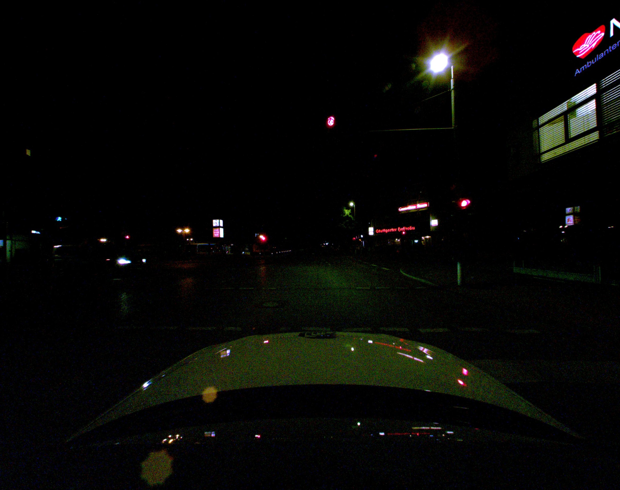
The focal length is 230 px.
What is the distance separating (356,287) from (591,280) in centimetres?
739

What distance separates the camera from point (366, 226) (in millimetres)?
49784

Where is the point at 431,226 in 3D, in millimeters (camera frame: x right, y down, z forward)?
(16473, -2401, 32714)

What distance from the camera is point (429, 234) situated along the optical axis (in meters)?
35.4

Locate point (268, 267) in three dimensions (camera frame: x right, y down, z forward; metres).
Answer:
(-3.34, 1.71, 16.74)

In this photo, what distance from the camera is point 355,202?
1558 inches

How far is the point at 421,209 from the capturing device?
111ft

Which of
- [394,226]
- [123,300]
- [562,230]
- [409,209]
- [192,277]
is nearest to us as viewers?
[123,300]

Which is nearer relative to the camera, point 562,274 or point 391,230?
point 562,274

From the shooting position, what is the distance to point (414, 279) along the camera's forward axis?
10.0 meters

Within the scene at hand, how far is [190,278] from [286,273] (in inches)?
194

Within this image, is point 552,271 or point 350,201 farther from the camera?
point 350,201

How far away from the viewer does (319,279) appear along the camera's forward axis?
10215 millimetres

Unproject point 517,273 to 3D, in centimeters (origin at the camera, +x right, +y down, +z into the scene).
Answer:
(867, 126, 990)

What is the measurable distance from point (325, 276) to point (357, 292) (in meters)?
4.08

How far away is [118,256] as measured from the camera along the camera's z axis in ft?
45.2

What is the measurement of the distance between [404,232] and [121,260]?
28.7 metres

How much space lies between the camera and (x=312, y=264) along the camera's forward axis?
19938mm

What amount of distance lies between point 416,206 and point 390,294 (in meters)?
30.8

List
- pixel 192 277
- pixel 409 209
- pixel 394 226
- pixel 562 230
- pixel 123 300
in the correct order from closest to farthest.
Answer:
1. pixel 123 300
2. pixel 192 277
3. pixel 562 230
4. pixel 409 209
5. pixel 394 226

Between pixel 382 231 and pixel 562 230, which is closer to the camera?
pixel 562 230

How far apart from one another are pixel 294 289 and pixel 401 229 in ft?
105

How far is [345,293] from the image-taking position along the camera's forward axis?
7344mm
